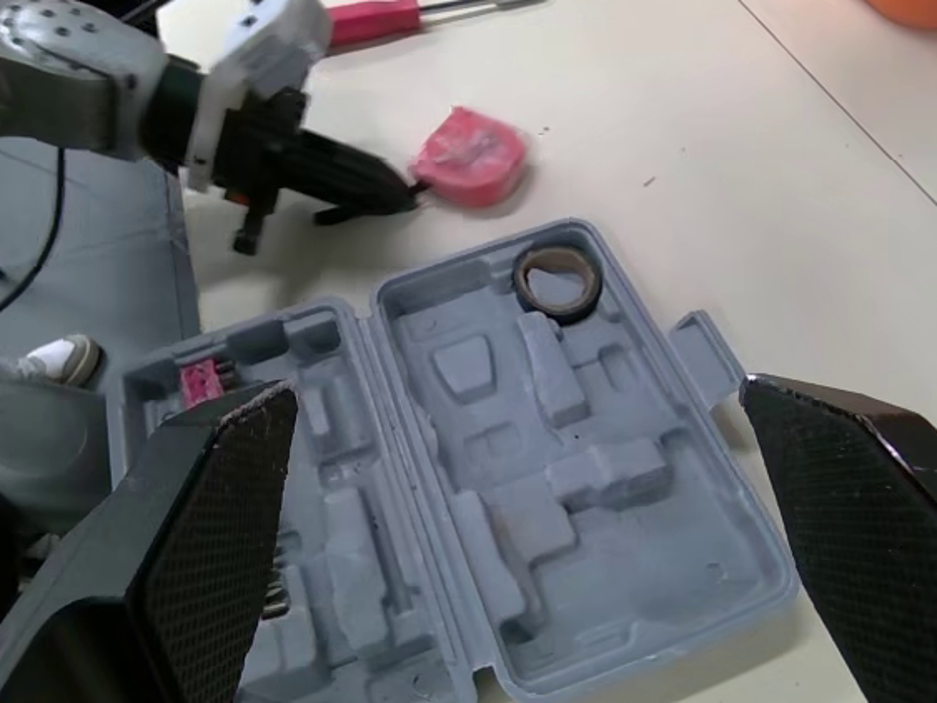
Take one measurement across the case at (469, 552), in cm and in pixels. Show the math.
Real size ≈ 19.1 cm
Edges: (384, 284), (516, 700)
Size in the image = √((516 - 384)² + (700 - 284)²) = 436 px
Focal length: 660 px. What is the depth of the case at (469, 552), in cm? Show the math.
Depth = focal length · real size / size in the image = 660 · 19.1 / 436 = 28.9 cm
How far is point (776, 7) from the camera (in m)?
0.46
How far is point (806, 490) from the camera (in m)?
0.08
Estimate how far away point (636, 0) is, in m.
0.47
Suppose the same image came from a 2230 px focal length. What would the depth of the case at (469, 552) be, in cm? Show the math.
Depth = focal length · real size / size in the image = 2230 · 19.1 / 436 = 97.7 cm
